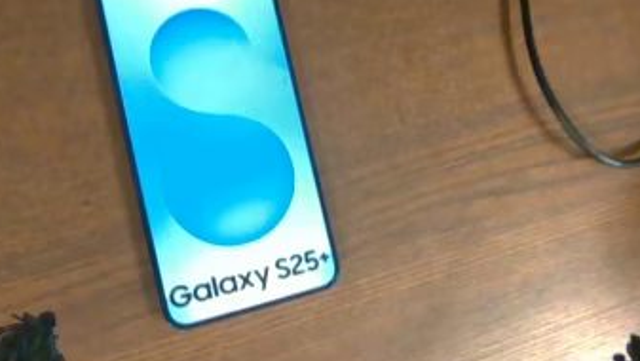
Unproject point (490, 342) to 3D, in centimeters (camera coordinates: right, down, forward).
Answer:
(8.3, 7.9, 30.0)

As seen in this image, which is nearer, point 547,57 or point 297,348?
point 297,348

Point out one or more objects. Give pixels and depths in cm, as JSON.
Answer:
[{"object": "phone", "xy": [215, 128], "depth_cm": 26.8}]

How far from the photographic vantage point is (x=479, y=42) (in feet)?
1.021

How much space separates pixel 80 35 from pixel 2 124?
4.8cm

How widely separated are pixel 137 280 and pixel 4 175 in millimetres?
68

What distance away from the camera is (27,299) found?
0.831 ft

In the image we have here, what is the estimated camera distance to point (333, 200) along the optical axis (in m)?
0.286

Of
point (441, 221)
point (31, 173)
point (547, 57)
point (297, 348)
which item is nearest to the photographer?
point (31, 173)

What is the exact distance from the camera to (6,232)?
0.253 m

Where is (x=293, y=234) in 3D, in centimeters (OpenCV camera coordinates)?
(-1.1, 2.3, 27.2)

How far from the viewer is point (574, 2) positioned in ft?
1.076

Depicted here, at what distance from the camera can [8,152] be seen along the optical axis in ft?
0.838

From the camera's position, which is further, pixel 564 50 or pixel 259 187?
pixel 564 50

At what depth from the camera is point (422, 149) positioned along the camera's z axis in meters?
0.299

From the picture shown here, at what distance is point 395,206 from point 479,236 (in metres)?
0.046

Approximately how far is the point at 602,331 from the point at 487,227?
0.278 ft

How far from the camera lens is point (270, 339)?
10.82 inches
